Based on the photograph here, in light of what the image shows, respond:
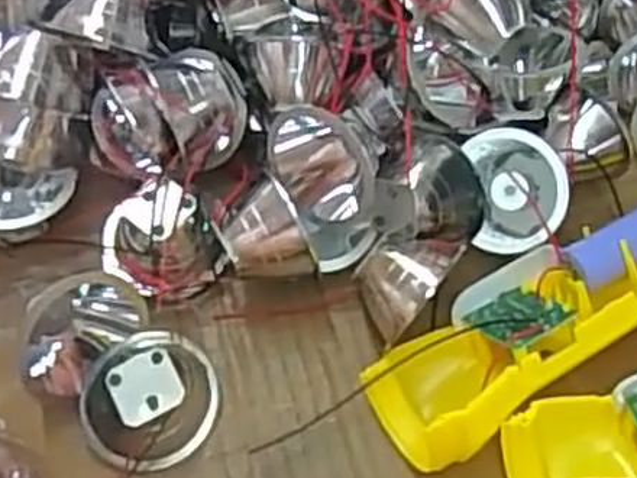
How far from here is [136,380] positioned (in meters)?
0.309

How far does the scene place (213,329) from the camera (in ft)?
1.145

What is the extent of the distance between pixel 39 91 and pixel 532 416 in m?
0.189

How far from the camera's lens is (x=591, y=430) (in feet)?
0.969

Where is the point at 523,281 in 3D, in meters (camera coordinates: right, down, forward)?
(0.070, 0.014, 0.325)

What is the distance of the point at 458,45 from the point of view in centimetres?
32.9

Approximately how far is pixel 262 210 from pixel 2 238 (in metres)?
0.098

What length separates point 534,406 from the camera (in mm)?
295

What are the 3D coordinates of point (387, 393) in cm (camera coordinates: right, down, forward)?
(2.3, 4.9, 31.9)

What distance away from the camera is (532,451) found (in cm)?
29.3

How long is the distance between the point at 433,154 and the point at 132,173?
0.107m

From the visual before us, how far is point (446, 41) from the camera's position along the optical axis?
332mm

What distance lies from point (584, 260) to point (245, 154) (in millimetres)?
131

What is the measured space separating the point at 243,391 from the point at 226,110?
0.096 meters

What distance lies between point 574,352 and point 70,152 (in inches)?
7.44

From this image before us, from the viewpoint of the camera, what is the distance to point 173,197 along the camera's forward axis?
0.335 metres

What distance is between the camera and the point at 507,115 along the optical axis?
34.2 centimetres

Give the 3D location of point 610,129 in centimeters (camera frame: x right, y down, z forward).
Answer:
(10.6, -3.9, 34.0)
